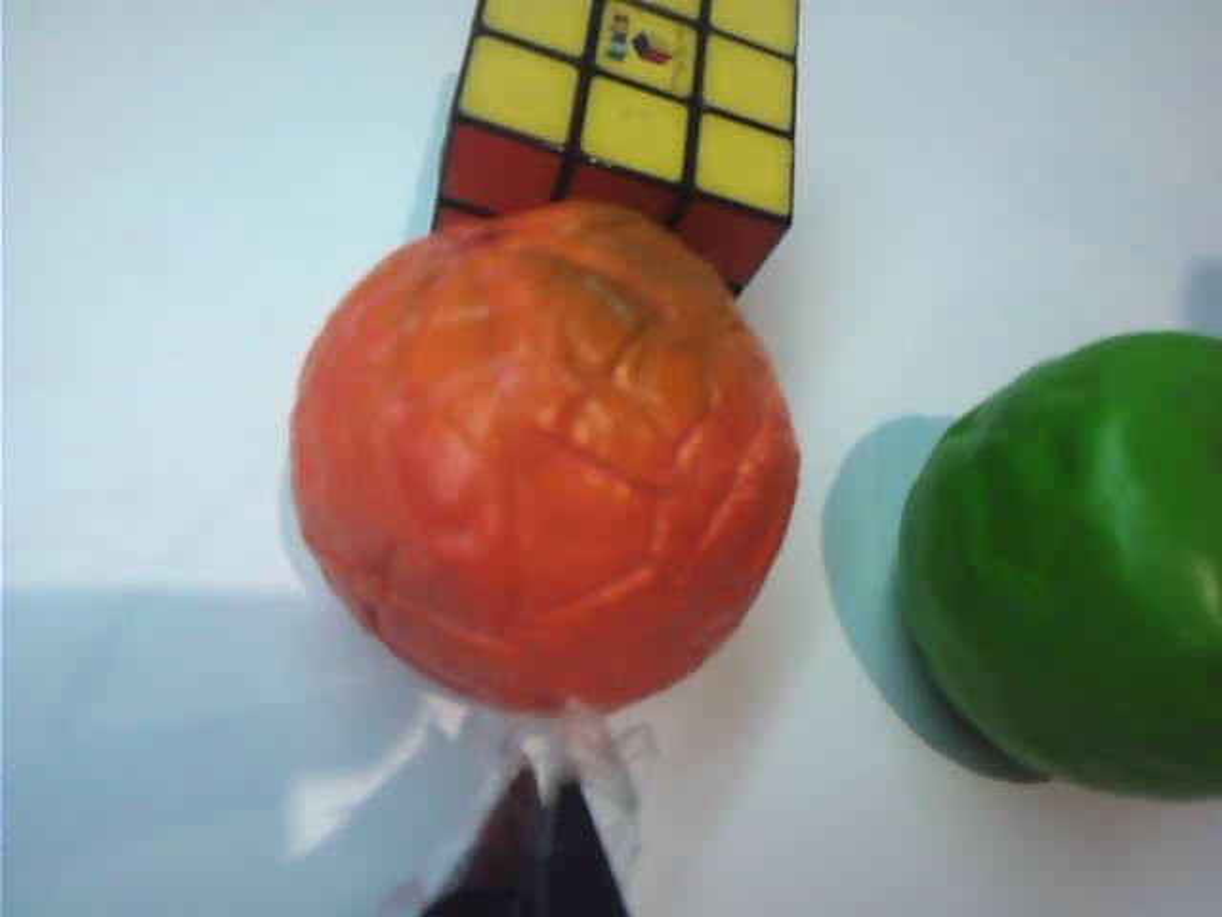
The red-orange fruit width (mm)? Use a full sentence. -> The red-orange fruit is roughly 66 mm across.
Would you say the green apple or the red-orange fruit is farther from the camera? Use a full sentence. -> Of the green apple and the red-orange fruit, the one farther from the camera is the green apple.
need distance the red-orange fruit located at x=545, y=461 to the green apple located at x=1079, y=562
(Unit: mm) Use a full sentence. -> The Euclidean distance from the red-orange fruit to the green apple measures 86 mm.
